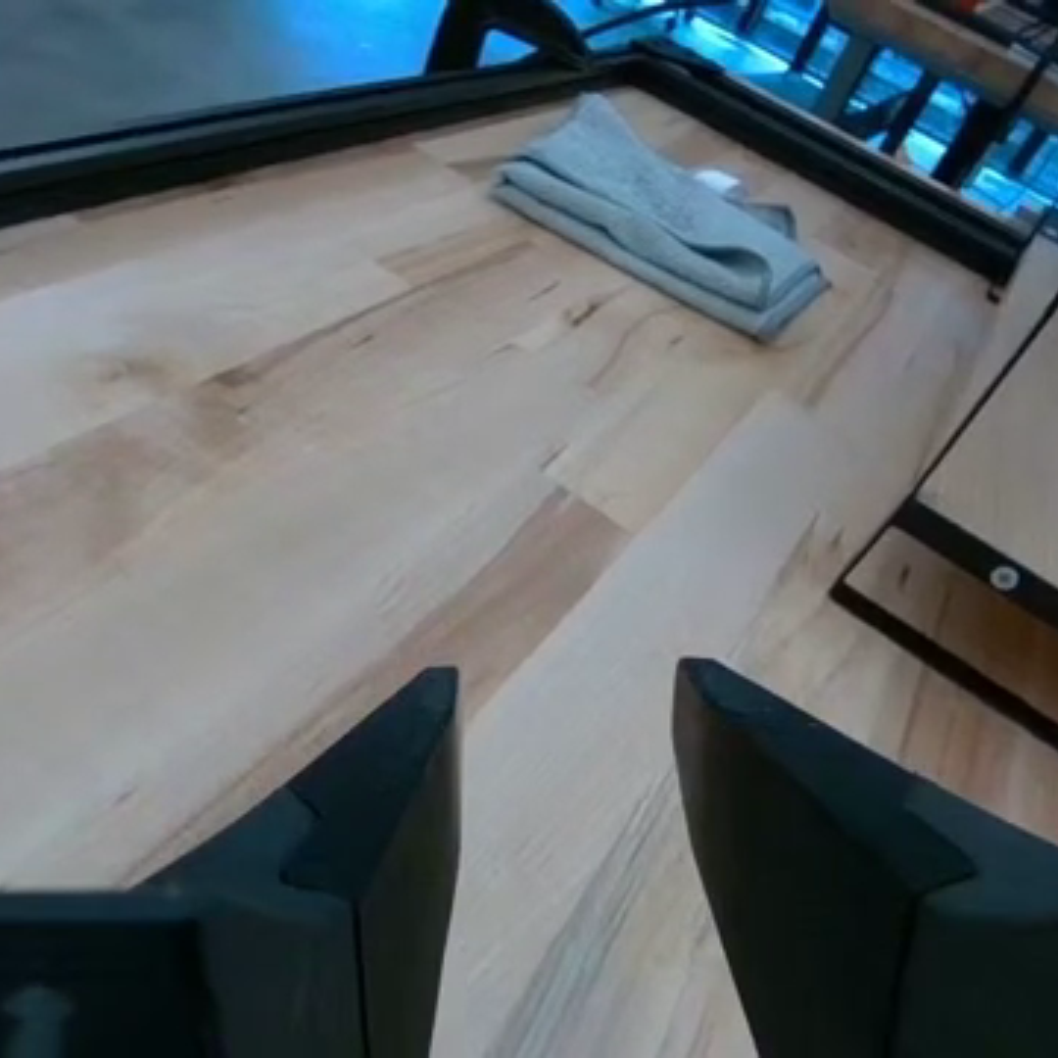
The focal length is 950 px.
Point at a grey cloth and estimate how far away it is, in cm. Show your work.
Location: (589, 180)
Edges: (536, 141), (806, 303)
Size in the image = sqrt((806 - 536)**2 + (303 - 141)**2) = 315 px
Actual size ~ 16.0 cm
Distance from the camera = focal length * actual size / size in the image = 950 * 16.0 / 315 = 48.3 cm
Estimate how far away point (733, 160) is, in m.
0.653
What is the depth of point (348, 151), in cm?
45.3
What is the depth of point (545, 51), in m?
0.613
